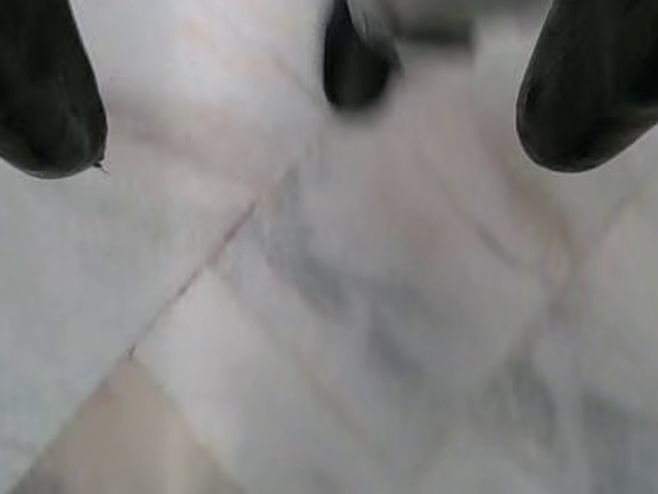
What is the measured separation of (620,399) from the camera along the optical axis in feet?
2.08

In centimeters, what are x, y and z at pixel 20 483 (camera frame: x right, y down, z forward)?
(-28.4, 21.7, 61.0)

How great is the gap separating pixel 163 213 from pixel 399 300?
230mm

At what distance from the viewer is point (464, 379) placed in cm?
62.7

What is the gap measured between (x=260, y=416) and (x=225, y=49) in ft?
1.10

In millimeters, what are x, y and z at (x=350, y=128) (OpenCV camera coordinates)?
(19, -110, 606)

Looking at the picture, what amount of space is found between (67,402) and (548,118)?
601 millimetres

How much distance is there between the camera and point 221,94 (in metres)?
0.60

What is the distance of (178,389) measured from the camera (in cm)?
61.2

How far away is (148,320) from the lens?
607 millimetres

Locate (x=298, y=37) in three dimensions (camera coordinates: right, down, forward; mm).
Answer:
(-28, -191, 597)

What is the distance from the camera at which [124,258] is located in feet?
1.98

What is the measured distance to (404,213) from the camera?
0.61 meters

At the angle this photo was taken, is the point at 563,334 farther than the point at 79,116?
Yes

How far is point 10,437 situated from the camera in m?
0.61

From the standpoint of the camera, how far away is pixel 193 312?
0.61 m

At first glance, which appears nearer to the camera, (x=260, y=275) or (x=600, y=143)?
(x=600, y=143)

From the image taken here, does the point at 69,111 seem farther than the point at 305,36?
No

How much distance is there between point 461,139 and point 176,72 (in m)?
0.27

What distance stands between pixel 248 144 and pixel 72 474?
34.3 centimetres

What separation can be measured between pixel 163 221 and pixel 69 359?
15.3 centimetres
